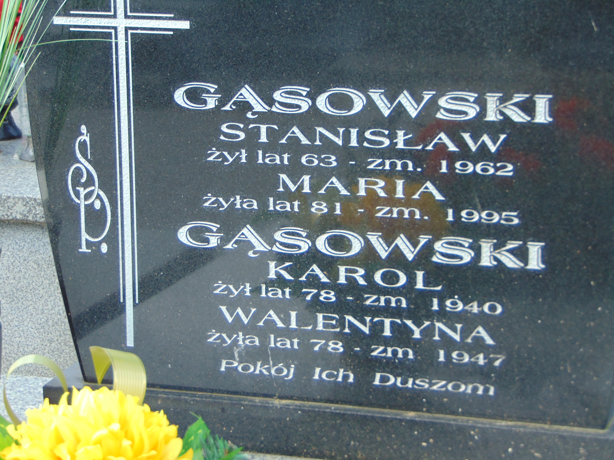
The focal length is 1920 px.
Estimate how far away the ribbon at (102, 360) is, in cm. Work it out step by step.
Edges: (2, 392), (145, 370)
True size: about 15.8 cm
Size in the image = sqrt((145 - 2)^2 + (392 - 370)^2) = 145 px
Distance from the camera = focal length * true size / size in the image = 1920 * 15.8 / 145 = 209.2 cm
